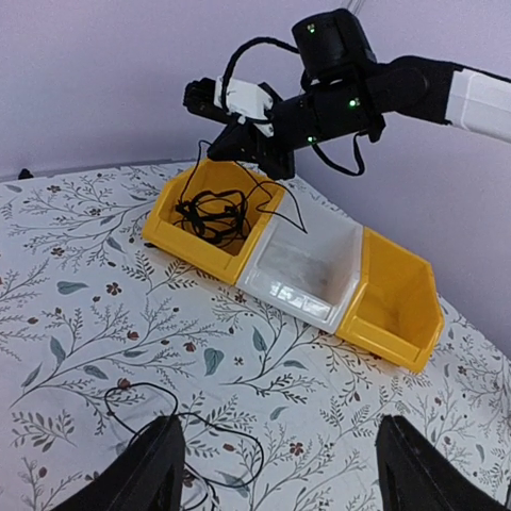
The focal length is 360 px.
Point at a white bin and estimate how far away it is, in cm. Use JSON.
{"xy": [306, 274], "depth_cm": 49.6}
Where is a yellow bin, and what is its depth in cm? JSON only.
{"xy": [393, 318], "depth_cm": 49.6}
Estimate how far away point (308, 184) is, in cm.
75.7
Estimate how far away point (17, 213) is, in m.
0.357
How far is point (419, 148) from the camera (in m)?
0.645
